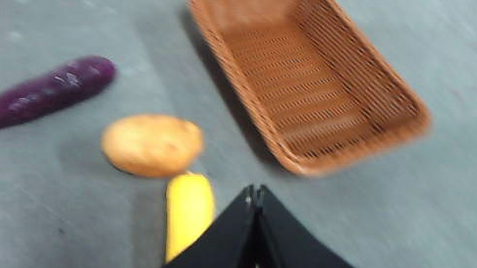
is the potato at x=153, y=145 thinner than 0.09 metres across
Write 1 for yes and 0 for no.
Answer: 1
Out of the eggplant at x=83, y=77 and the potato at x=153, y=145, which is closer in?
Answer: The potato
